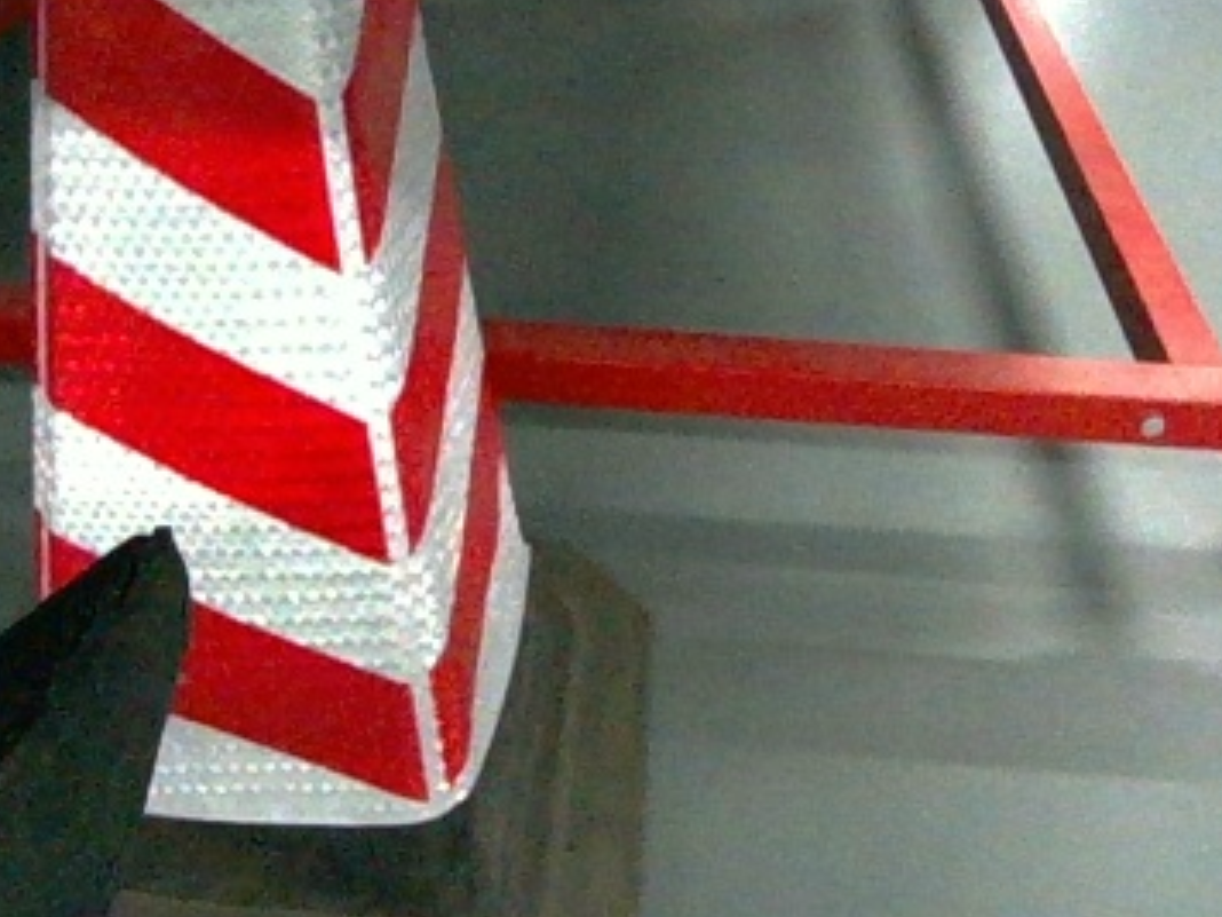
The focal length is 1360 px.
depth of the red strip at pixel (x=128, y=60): 48 centimeters
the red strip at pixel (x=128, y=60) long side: 12 centimeters
